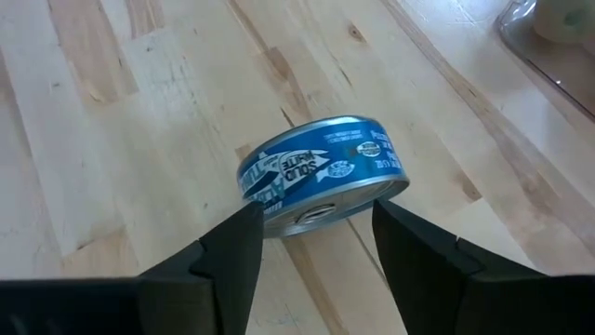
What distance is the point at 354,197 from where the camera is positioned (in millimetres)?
135

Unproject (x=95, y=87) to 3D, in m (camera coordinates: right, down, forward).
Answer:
(-0.156, -0.060, 0.233)

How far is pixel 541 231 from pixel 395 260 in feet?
0.545

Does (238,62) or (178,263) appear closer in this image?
(178,263)

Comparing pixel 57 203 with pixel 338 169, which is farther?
pixel 57 203

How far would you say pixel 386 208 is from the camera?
9.5 centimetres

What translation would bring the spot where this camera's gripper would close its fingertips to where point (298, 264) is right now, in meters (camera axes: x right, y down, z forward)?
(-0.009, 0.044, 0.081)

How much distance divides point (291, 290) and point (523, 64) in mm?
239

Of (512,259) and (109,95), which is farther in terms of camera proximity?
(109,95)

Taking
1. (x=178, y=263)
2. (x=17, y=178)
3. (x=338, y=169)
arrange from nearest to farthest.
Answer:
(x=178, y=263), (x=338, y=169), (x=17, y=178)

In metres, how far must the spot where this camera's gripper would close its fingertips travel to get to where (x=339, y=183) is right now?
0.016

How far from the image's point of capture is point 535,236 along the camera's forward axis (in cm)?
19.1

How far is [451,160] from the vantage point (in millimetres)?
208

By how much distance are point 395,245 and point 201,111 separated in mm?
180

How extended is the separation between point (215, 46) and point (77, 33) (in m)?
0.118

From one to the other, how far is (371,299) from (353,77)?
0.155 metres

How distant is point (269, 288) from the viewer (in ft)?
0.611

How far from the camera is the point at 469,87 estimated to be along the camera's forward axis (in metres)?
0.225

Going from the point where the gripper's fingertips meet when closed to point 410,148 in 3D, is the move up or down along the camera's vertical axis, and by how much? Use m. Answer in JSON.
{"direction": "up", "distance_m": 0.030}

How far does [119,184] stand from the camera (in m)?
0.209

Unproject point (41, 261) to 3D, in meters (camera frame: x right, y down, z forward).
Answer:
(-0.165, 0.063, 0.194)

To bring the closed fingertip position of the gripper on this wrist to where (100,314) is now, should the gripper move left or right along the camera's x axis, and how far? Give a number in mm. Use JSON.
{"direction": "left", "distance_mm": 33}

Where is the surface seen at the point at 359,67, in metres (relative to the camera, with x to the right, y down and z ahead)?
(0.049, -0.075, 0.233)

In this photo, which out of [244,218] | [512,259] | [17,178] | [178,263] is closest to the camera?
[178,263]

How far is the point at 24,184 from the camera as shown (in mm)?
210

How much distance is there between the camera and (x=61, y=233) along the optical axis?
199 millimetres

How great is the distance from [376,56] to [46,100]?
0.258m
